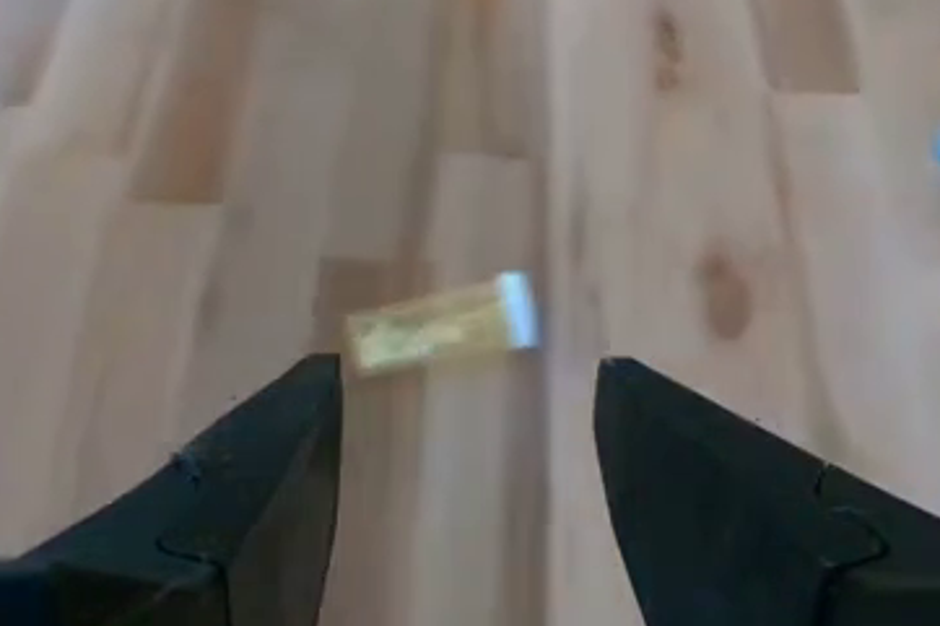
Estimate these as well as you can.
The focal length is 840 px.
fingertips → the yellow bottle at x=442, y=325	20.5 cm
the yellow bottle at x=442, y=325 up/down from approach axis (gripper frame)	7.8 cm down
